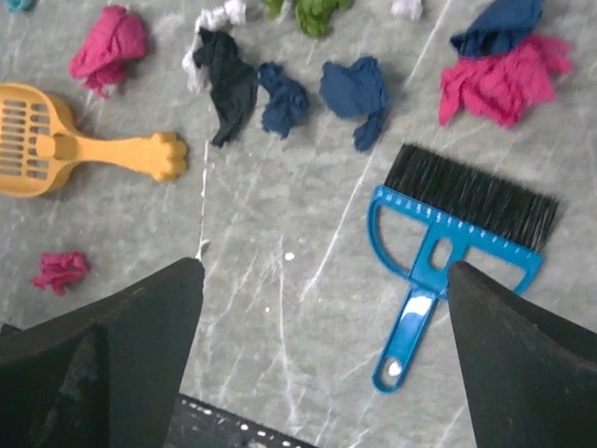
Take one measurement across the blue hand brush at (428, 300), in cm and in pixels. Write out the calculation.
Real size ~ 14.7 cm
Endpoints: (396, 388), (478, 170)
Apparent size = sqrt((478 - 396)**2 + (388 - 170)**2) = 233 px
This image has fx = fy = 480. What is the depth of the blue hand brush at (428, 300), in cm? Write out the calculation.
Distance from the camera = focal length * real size / apparent size = 480 * 14.7 / 233 = 30.3 cm
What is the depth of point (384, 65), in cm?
30.8
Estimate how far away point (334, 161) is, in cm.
32.7
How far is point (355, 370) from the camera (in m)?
0.327
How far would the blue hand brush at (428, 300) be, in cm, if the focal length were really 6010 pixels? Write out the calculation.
Distance from the camera = focal length * real size / apparent size = 6010 * 14.7 / 233 = 379.2 cm
